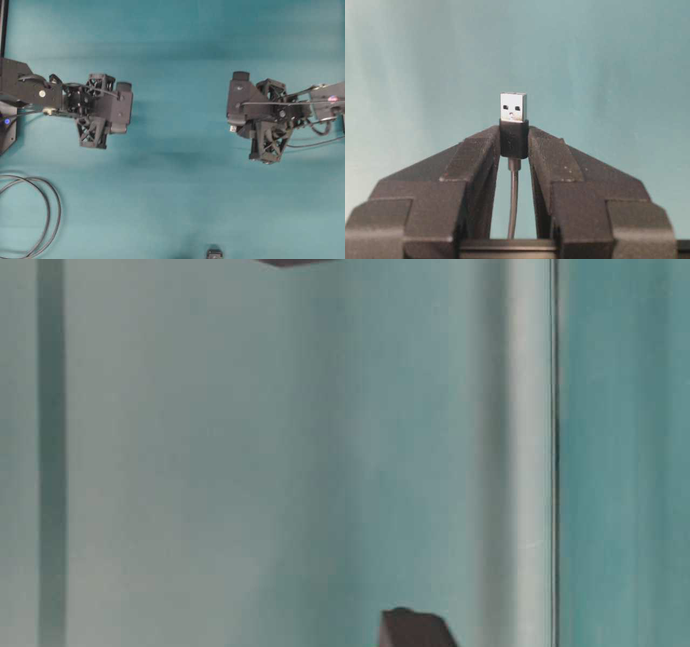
**Which would the camera see as farther away: the surface at column 590, row 63 or the USB near column 513, row 108?**
The surface at column 590, row 63

**The surface at column 682, row 31 is how far from the camera?**
19.3 centimetres

**What is the depth value of the surface at column 601, row 173?**
8.6 centimetres

